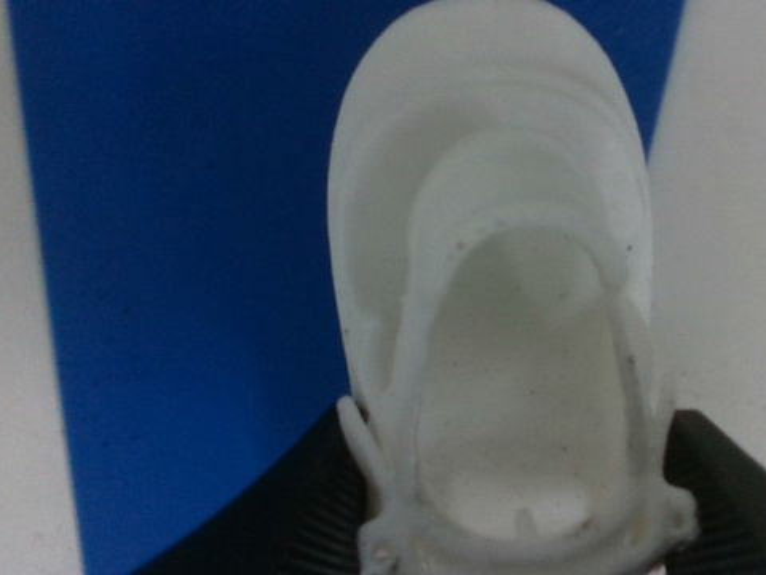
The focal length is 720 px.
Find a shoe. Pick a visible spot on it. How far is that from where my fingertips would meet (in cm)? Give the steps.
Where the fingertips would meet: at (512, 478), depth ≈ 11.9 cm
Shoe: at (506, 409), depth ≈ 13.5 cm
Ahead = object depth − fingertip depth = 13.5 − 11.9 = 1.6 cm
Right of the fingertips ≈ 0.0 cm
Down from the fingertips ≈ -0.8 cm
Distance = √(ahead² + right² + down²) = √(1.6² + 0.0² + (-0.8)²) = 1.8 cm
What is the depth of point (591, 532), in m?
0.111
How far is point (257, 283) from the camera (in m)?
0.145
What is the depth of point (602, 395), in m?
0.137
